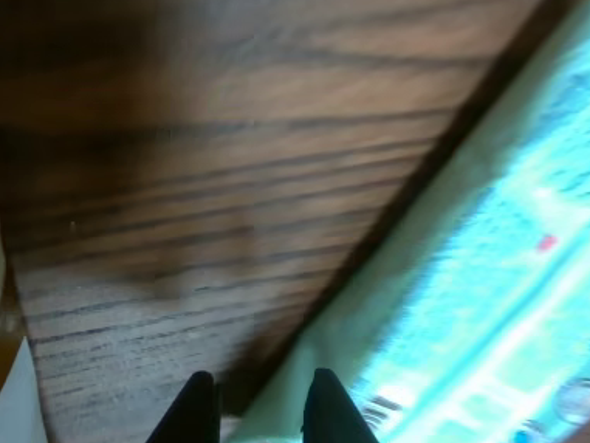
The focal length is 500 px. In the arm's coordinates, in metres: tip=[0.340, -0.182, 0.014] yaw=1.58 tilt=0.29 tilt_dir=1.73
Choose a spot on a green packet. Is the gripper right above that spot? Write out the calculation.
Green packet: at (527, 296)
Going straight down, the gripper lands at: (223, 328)
Error right in the picture ≈ 0.069 m
Error up in the picture ≈ 0.006 m
Picture right, in the arm's axes = (cos(yaw), sin(yaw)) = (cos(1.58), sin(1.58)) = (-0.009, 1.000)
Picture up, in the arm's axes = (-sin(yaw), cos(yaw)) = (-1.000, -0.009)
Move = error right × picture right + error up × picture up = 0.069 × (-0.009, 1.000) + 0.006 × (-1.000, -0.009) = (-0.007, 0.069) m
Goal = tip + move = (0.340, -0.182) + (-0.007, 0.069) = (0.333, -0.113) m
Length of the move = √((-0.007)² + 0.069²) = 0.069 m
Lined up (within 0.02 m)? 0.069 ≥ 0.02, so no
